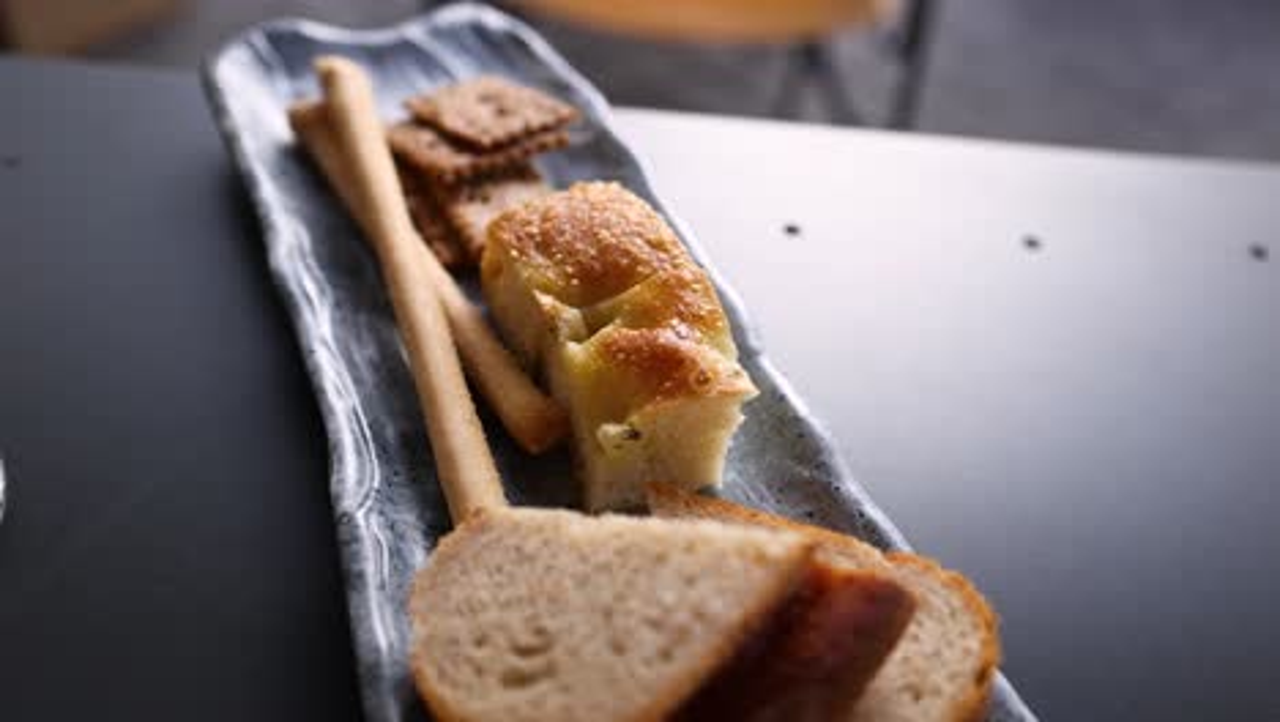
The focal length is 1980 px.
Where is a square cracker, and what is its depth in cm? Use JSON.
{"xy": [460, 157], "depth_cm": 53.6}
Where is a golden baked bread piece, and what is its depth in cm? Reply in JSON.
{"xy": [619, 337], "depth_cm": 45.4}
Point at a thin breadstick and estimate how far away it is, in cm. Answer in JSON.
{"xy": [408, 296], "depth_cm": 49.2}
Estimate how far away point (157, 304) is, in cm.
50.3
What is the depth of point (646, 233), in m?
0.481
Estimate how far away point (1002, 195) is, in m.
0.585
